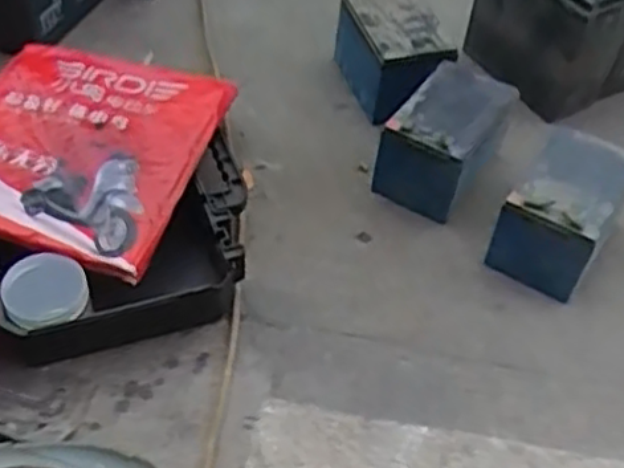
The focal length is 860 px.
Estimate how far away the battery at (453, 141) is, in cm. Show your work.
Edge pixels: (478, 68), (400, 205)
Real size ≈ 18.9 cm
Size in the image = √((478 - 400)² + (205 - 68)²) = 158 px
Distance = focal length · real size / size in the image = 860 · 18.9 / 158 = 102.9 cm
